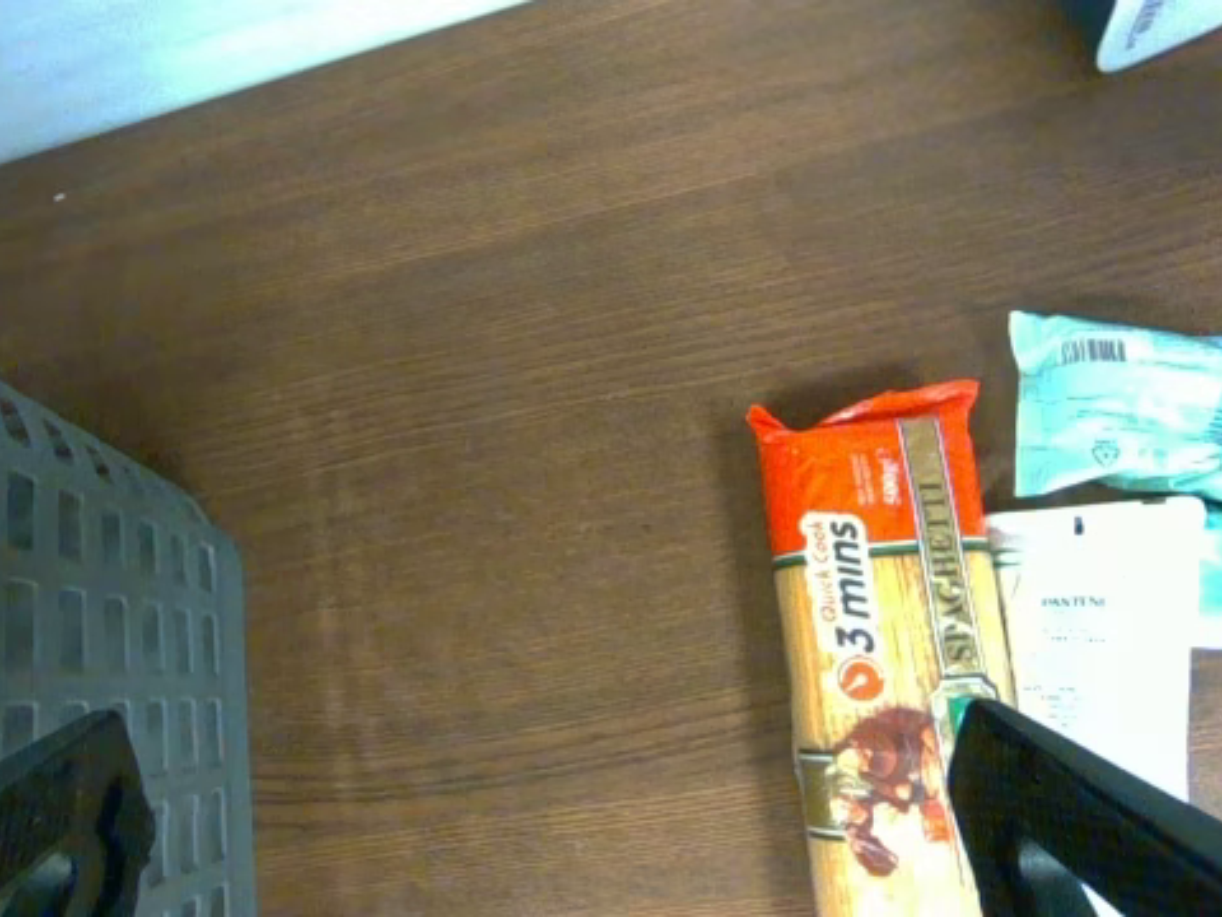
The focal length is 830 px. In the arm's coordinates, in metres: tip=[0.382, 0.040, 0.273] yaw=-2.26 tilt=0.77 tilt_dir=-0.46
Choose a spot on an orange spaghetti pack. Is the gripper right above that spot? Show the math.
Orange spaghetti pack: at (884, 569)
Spot straight below the gripper: (687, 718)
Error right in the image ≈ 0.081 m
Error up in the image ≈ 0.056 m
Image right, in the arm's axes = (cos(yaw), sin(yaw)) = (cos(-2.26), sin(-2.26)) = (-0.636, -0.772)
Image up, in the arm's axes = (-sin(yaw), cos(yaw)) = (0.772, -0.636)
Move = error right × image right + error up × image up = 0.081 × (-0.636, -0.772) + 0.056 × (0.772, -0.636) = (-0.008, -0.098) m
New position = tip + move = (0.382, 0.040) + (-0.008, -0.098) = (0.374, -0.058) m
Length of the move = √((-0.008)² + (-0.098)²) = 0.098 m
Lined up (within 0.02 m)? 0.098 ≥ 0.02, so no
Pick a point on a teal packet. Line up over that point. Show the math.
Teal packet: at (1162, 411)
Spot straight below the gripper: (687, 718)
Error right in the image ≈ 0.191 m
Error up in the image ≈ 0.116 m
Image right, in the arm's axes = (cos(yaw), sin(yaw)) = (cos(-2.26), sin(-2.26)) = (-0.636, -0.772)
Image up, in the arm's axes = (-sin(yaw), cos(yaw)) = (0.772, -0.636)
Move = error right × image right + error up × image up = 0.191 × (-0.636, -0.772) + 0.116 × (0.772, -0.636) = (-0.032, -0.221) m
New position = tip + move = (0.382, 0.040) + (-0.032, -0.221) = (0.350, -0.181) m
Length of the move = √((-0.032)² + (-0.221)²) = 0.223 m
Lined up to begin with (within 0.02 m)? 0.223 ≥ 0.02, so no
